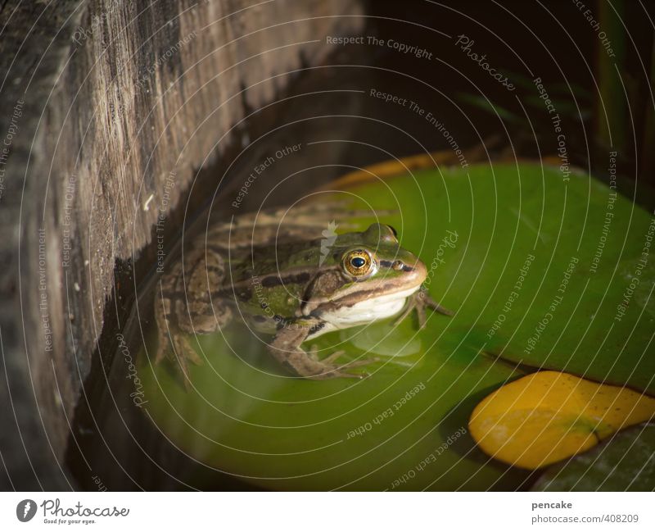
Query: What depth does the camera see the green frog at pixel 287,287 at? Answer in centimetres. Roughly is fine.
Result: Approximately 19 cm.
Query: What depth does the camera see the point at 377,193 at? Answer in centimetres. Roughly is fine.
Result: Approximately 22 cm.
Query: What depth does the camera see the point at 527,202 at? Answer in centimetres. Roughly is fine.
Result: Approximately 21 cm.
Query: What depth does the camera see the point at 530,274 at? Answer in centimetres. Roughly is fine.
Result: Approximately 19 cm.
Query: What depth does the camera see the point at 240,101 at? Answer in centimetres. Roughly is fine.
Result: Approximately 23 cm.
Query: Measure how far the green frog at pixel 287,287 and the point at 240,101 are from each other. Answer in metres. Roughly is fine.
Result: Approximately 0.06 m.
